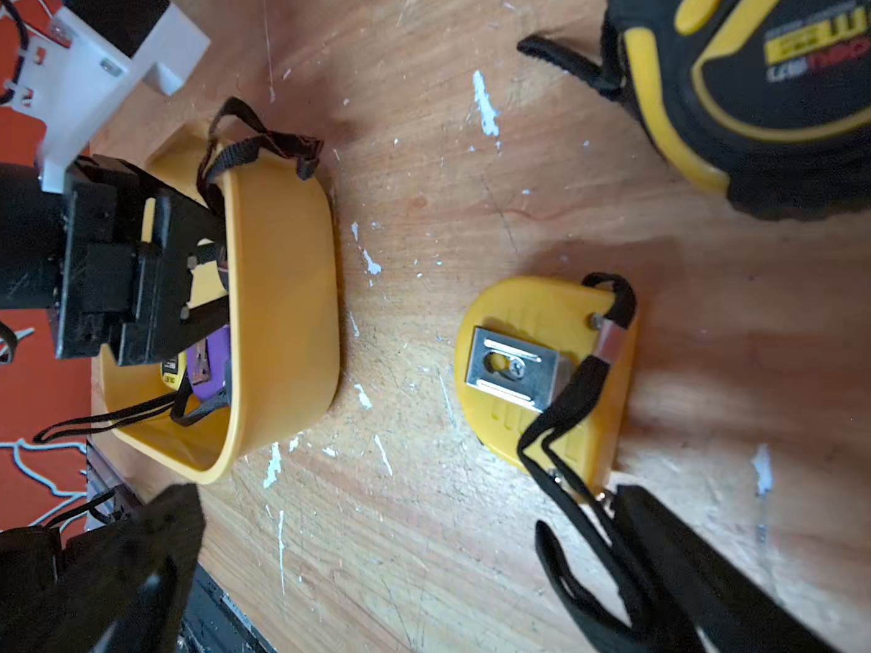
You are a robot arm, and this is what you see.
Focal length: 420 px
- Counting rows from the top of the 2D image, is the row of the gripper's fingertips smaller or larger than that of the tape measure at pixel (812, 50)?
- The row number is larger for the gripper's fingertips.
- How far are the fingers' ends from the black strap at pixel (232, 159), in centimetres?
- I'd put it at 15.0 cm.
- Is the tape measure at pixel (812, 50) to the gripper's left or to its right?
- Confirmed: right.
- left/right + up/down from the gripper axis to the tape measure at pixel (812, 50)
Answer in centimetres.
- You'd move 7.6 cm to the right and 8.8 cm up.
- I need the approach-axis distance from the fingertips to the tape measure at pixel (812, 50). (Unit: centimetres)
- Roughly 2.7 cm ahead of the tips.
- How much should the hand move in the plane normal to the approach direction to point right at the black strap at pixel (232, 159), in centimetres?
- Aligning the claw with the black strap at pixel (232, 159) in gripper coordinates takes 7.9 cm to the left and 4.8 cm up.
